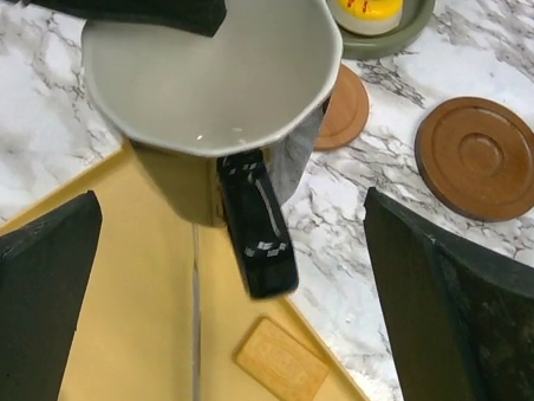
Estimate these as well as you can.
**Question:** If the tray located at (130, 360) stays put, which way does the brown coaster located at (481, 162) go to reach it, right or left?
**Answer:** Left.

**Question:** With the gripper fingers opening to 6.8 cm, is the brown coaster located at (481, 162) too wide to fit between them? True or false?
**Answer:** True.

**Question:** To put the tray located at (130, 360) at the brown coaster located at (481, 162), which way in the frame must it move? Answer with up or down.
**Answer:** Up.

